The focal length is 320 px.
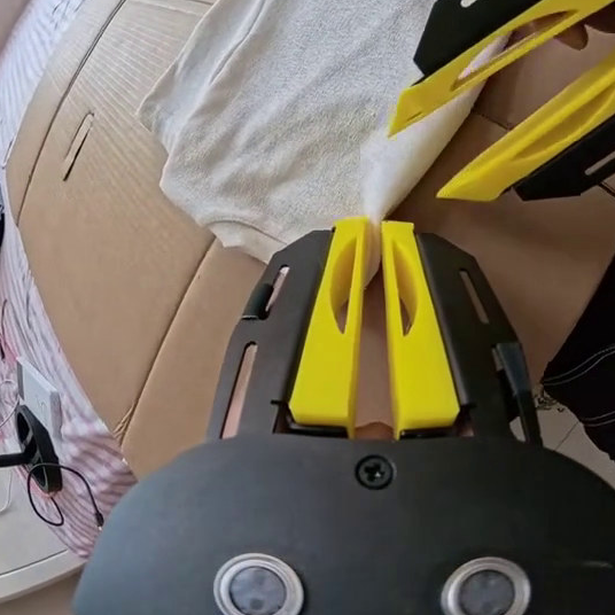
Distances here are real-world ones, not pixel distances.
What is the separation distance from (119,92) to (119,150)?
118 millimetres

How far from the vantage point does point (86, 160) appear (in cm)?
45.2

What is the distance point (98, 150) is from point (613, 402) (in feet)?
2.473

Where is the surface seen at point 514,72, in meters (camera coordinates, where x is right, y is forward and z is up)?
(0.173, 0.184, 0.192)

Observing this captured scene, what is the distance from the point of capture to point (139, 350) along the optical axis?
0.401m

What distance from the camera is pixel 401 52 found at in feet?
0.667

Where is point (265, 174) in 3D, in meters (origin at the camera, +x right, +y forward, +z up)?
(-0.040, 0.273, 0.116)

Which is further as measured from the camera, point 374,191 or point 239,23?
point 239,23

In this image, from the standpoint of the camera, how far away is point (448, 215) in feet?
0.754

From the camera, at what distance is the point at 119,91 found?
1.339ft

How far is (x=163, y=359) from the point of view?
379mm

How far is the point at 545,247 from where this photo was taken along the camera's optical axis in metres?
0.202

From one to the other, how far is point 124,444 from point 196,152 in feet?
1.425

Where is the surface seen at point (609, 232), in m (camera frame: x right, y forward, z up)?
(0.236, 0.177, 0.044)

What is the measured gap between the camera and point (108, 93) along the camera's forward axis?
0.425m

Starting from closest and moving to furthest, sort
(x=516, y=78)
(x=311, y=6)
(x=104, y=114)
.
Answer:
(x=516, y=78)
(x=311, y=6)
(x=104, y=114)

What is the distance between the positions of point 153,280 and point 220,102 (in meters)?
0.219

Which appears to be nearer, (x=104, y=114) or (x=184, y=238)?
(x=184, y=238)

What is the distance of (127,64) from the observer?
401 mm

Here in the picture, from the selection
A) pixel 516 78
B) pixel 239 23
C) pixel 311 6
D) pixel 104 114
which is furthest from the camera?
pixel 104 114

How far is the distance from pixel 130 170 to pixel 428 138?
39.3 centimetres

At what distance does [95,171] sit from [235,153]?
1.061ft

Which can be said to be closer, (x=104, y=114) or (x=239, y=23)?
(x=239, y=23)
